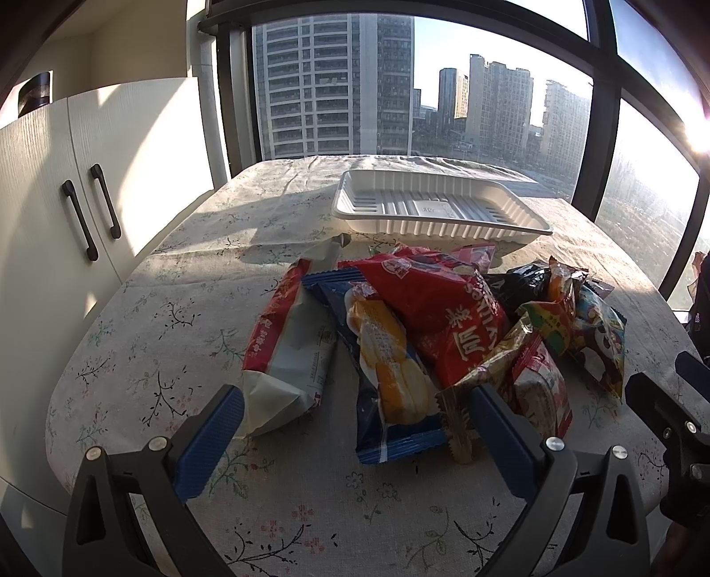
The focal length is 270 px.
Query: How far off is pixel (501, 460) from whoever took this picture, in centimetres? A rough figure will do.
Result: 7 centimetres.
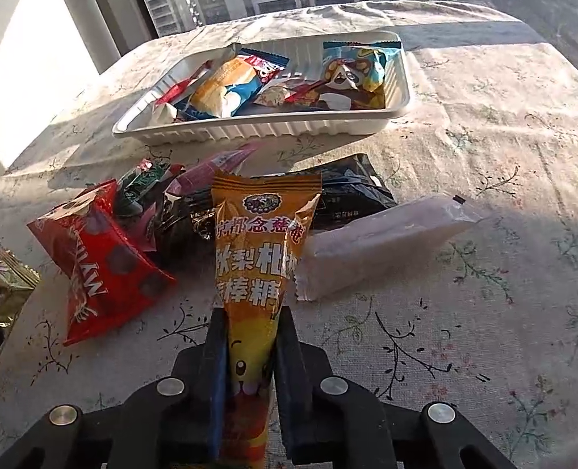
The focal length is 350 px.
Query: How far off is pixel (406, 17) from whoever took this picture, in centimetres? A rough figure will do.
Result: 48 centimetres.
